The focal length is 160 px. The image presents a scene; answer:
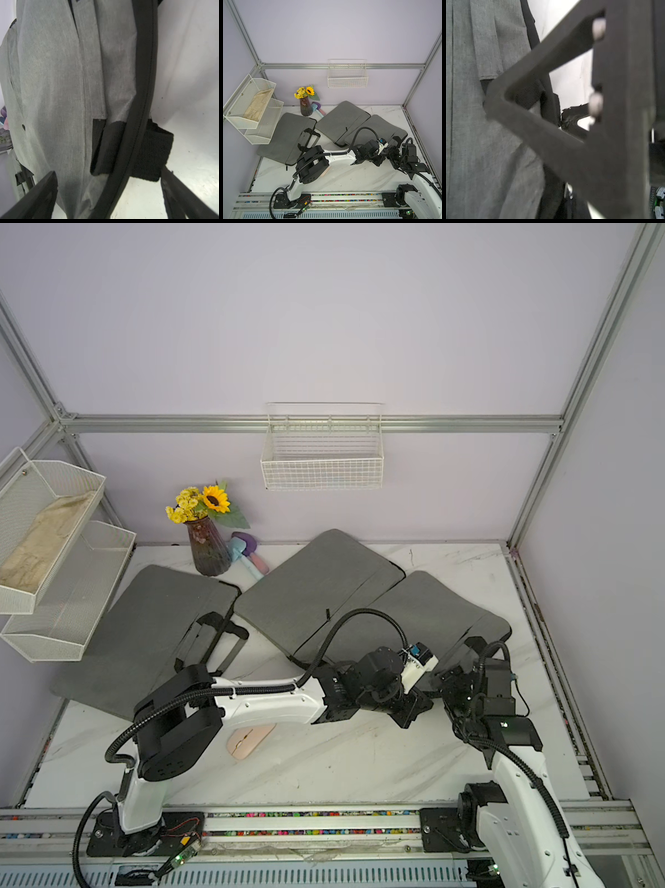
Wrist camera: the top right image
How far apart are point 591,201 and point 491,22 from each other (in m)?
0.163

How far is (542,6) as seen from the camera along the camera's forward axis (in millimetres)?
273

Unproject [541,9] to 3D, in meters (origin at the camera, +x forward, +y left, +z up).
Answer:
(0.270, 0.023, 0.159)

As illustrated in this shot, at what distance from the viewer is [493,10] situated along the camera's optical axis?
0.163 metres

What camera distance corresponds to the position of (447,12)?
141 mm

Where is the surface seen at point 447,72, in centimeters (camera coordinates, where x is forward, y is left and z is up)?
(12.5, 7.7, 2.5)

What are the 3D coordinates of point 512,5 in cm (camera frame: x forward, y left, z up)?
(17.8, 4.6, 10.7)

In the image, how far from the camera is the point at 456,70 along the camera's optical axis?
0.129m

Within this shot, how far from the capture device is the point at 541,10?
269 millimetres

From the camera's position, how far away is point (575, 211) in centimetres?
7.3

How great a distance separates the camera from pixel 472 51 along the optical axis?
0.463 feet

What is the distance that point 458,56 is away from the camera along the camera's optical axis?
0.439 feet

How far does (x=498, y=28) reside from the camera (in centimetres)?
16.3
